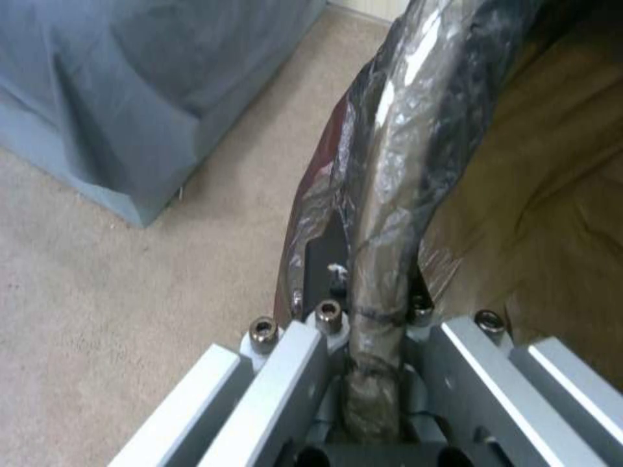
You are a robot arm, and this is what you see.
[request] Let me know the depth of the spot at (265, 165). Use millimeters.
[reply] Around 621mm.
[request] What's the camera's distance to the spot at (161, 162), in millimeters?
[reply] Around 415mm.
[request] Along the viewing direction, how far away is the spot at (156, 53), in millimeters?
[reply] Around 381mm.
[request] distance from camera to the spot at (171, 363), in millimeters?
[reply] Around 433mm.
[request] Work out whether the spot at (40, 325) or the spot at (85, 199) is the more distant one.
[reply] The spot at (85, 199).
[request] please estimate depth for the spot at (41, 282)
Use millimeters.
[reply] Around 482mm.
